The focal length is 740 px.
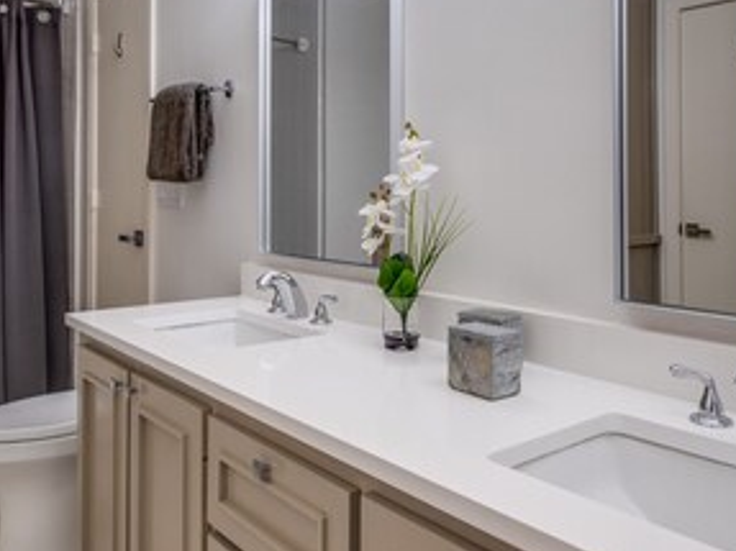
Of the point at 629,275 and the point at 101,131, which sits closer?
the point at 629,275

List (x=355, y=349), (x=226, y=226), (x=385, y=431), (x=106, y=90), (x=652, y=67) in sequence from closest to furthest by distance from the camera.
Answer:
(x=385, y=431) → (x=652, y=67) → (x=355, y=349) → (x=226, y=226) → (x=106, y=90)

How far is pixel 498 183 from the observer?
1.50 meters

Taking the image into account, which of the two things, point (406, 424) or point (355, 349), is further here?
point (355, 349)

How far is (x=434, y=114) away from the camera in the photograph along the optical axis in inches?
64.1

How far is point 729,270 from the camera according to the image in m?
1.15

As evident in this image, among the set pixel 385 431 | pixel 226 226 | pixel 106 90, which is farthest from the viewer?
pixel 106 90

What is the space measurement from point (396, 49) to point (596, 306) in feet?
2.52

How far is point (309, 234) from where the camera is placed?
2.04m

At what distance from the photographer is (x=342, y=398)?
120 centimetres

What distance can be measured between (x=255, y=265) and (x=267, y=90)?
1.73 ft

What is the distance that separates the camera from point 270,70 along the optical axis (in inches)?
84.3

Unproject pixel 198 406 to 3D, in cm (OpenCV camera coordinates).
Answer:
(-30, 23, 136)

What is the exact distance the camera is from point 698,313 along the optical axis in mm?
1188

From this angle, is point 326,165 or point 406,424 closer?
point 406,424

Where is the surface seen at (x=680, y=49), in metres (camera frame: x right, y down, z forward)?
(0.51, -0.37, 1.18)

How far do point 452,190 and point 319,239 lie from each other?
519 millimetres

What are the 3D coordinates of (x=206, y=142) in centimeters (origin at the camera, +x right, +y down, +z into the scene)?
(-54, -46, 244)

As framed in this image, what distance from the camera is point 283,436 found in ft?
3.76

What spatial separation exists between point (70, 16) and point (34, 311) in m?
1.46

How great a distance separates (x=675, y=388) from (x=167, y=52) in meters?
2.19

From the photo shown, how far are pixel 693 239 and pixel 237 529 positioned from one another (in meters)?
0.88

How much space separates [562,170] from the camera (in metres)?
1.38
